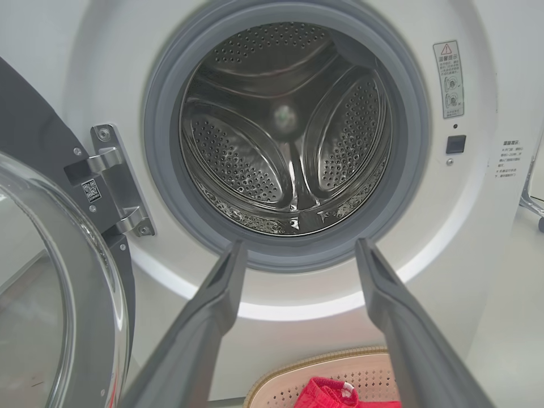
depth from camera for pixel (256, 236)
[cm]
37.0
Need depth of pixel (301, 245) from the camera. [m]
0.362
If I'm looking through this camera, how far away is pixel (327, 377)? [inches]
15.5
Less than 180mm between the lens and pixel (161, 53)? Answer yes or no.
no
